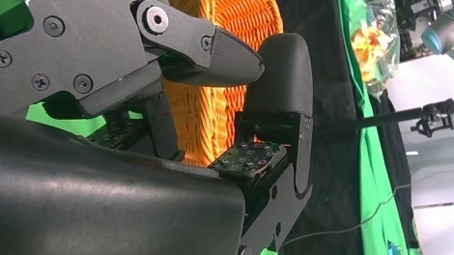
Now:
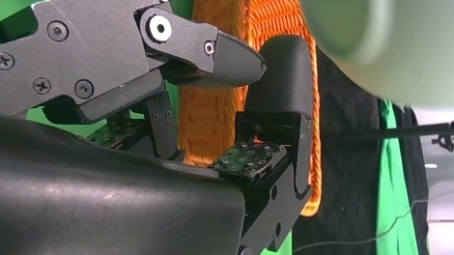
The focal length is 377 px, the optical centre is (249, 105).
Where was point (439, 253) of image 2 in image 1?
[427, 237]
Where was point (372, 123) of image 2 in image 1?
[349, 114]
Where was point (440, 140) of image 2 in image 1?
[419, 127]
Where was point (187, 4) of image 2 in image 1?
hidden
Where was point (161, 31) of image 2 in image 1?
moved
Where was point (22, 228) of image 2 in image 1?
on the gripper
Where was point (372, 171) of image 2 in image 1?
[352, 160]
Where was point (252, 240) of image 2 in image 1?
on the gripper
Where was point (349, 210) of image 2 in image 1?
[333, 200]
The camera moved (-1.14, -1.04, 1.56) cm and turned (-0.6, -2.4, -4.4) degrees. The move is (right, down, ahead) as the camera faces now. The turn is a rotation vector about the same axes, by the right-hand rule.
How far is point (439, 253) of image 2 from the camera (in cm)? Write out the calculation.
Match in image 1: (427, 237)
Lens distortion: small
Corrected for the turn = (427, 237) rotated by (0.6, 2.4, 4.4) degrees = (435, 249)
Shift in x = 435 - 439 = -4 px, too small to triangulate
Depth by eye ≈ 183.6 cm
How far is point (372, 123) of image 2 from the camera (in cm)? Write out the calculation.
Match in image 1: (349, 114)
Lens distortion: small
Corrected for the turn = (349, 114) rotated by (0.6, 2.4, 4.4) degrees = (365, 118)
Shift in x = 365 - 372 = -7 px, too small to triangulate
Depth by eye ≈ 90.4 cm
